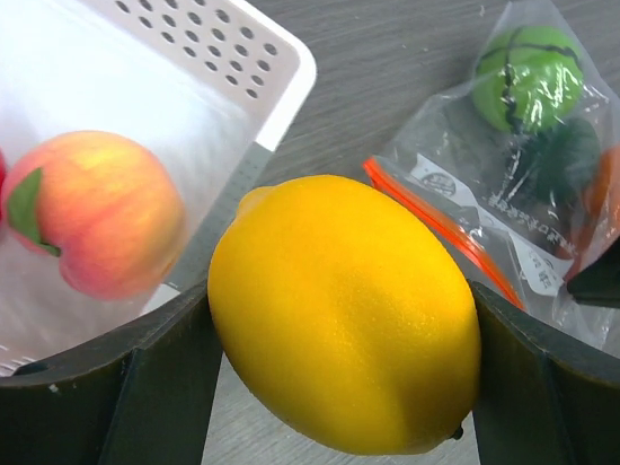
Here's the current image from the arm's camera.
Prompt: How wide should I open the fingers to get around the yellow fruit? Tell me briefly.
Response: Looks like 74 millimeters.

Prompt: What depth does the camera see the yellow fruit at? Tell me briefly.
Response: Around 98 millimeters.

